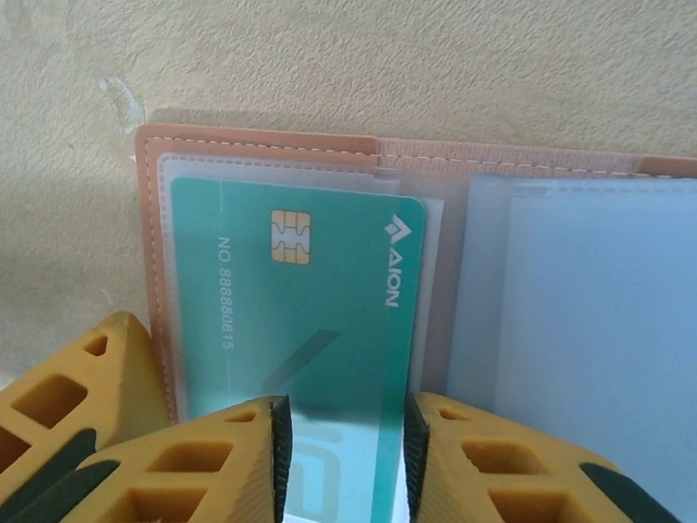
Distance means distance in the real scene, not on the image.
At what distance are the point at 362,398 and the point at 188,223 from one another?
0.056 metres

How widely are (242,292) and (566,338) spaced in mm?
69

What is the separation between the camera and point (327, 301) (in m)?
0.093

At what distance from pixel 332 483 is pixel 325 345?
37 millimetres

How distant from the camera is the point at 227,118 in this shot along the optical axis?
96mm

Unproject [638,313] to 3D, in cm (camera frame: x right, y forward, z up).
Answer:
(5.3, 7.8, -1.0)

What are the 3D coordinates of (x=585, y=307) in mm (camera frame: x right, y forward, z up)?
(45, 80, -9)

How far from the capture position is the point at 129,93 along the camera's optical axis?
0.335 feet

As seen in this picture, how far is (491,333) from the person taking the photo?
87 millimetres

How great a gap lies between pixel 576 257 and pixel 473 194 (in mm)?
22

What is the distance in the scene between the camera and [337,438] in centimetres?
10.2

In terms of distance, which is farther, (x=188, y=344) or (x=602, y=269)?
(x=188, y=344)

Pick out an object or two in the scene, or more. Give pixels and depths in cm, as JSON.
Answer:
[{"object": "holder", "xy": [261, 147], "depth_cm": 9.5}, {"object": "teal card", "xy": [327, 283], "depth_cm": 9.2}]

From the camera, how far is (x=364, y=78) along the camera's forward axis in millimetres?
84

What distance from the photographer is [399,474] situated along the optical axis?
0.102 m

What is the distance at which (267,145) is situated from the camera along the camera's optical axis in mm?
94

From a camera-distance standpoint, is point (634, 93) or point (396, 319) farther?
point (396, 319)

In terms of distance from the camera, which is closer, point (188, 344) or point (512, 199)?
point (512, 199)
